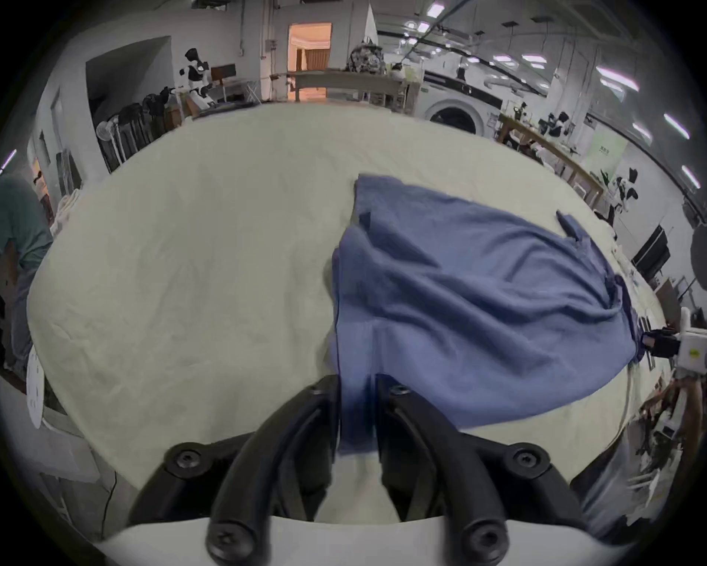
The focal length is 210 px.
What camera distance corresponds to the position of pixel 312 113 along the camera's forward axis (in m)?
0.521

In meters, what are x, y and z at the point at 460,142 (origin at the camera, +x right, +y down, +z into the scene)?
(0.350, -0.459, 0.533)

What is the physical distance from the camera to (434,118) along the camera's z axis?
106.2cm

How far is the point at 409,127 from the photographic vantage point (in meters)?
0.531

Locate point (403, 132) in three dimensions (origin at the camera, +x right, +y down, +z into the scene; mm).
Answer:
(138, -415, 477)

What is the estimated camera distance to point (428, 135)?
502 mm

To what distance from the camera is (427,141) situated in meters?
0.455

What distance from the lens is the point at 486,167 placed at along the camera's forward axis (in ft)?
1.362

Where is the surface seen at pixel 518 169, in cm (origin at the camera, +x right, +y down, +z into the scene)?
(57.0, -39.3, 51.2)

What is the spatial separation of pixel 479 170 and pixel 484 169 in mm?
37

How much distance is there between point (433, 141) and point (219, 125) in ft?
2.009

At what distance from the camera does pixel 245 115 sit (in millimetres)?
491

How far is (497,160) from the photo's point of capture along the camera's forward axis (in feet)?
1.652

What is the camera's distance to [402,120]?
23.47 inches
